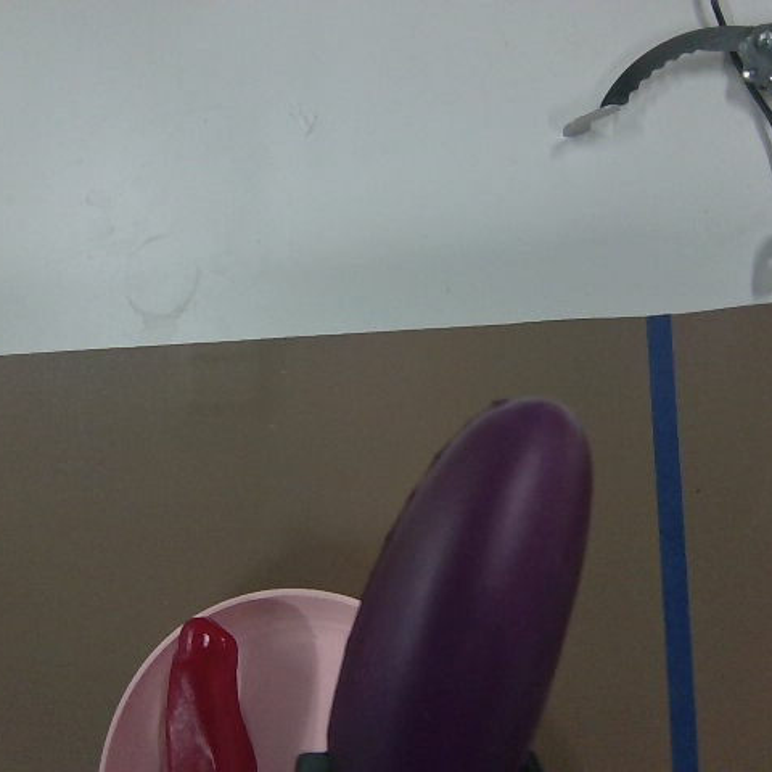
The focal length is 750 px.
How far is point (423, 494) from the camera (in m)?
0.140
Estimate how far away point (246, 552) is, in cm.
37.5
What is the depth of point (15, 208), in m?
0.569
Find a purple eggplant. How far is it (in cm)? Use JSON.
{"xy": [454, 644], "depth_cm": 12.3}
